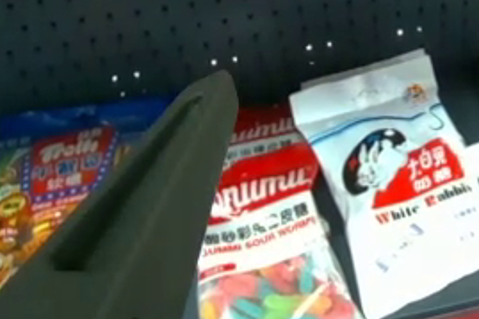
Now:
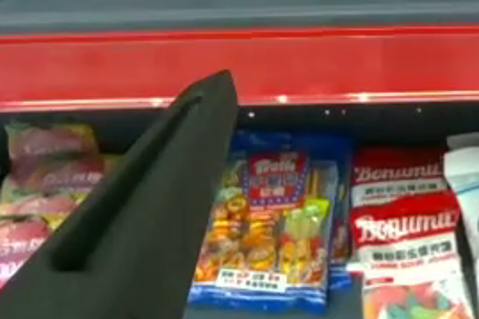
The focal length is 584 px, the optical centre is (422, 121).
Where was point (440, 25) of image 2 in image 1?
out of view
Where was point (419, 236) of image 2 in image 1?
[264, 203]
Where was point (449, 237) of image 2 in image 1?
[304, 199]
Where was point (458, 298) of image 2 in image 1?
[326, 274]
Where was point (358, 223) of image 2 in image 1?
hidden
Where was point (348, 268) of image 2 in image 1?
hidden
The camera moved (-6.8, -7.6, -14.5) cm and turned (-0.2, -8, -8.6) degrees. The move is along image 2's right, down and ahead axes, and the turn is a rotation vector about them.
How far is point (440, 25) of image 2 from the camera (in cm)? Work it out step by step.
In image 1: out of view, so can't triangulate
Depth ≈ 30.6 cm
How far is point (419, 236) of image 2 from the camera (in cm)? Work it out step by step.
In image 1: (264, 203)
Lens distortion: small
Without the rotation = (264, 203) rotated by (0.2, 8, 8.6) degrees = (339, 181)
Disparity in x = 339 - 419 = -80 px
Pixels from centre = 339 - 422 = -83 px
Depth = (focal length * move right - pixels from centre * move ahead) / disparity = (584 * (-6.8) - (-83) * (-14.5)) / (-80) = (-3971.2 - 1203.5) / (-80) = -5174.7 / (-80) = 64.7 cm
